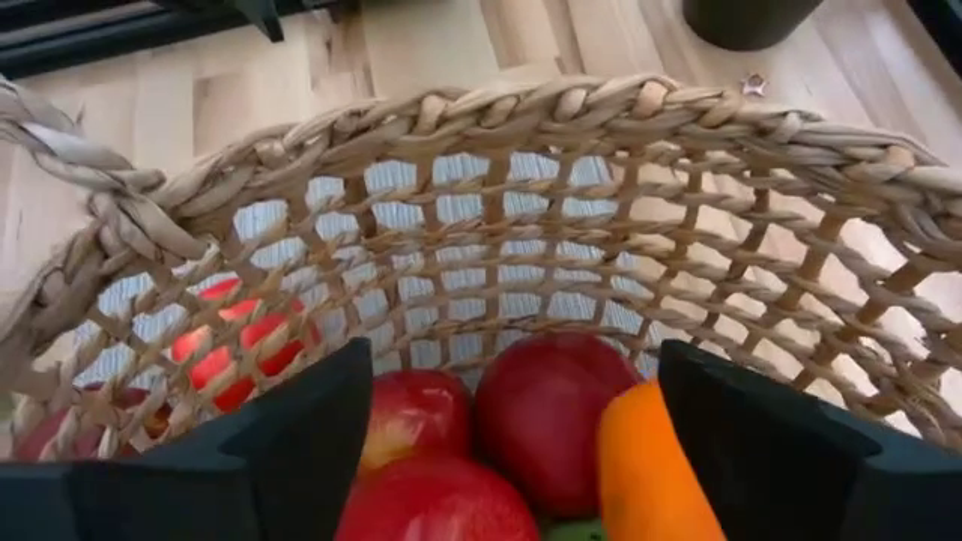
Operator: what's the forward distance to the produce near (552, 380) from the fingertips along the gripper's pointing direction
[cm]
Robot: 7.8 cm.
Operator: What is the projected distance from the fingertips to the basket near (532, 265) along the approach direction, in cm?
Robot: 11.6 cm.
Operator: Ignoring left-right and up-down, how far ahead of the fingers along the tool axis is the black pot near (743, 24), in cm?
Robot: 26.2 cm.
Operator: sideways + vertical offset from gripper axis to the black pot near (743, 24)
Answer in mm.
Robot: Right by 165 mm, up by 98 mm.
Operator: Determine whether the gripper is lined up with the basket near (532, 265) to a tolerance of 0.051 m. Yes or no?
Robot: Yes.
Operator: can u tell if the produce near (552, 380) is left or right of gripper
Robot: Right.
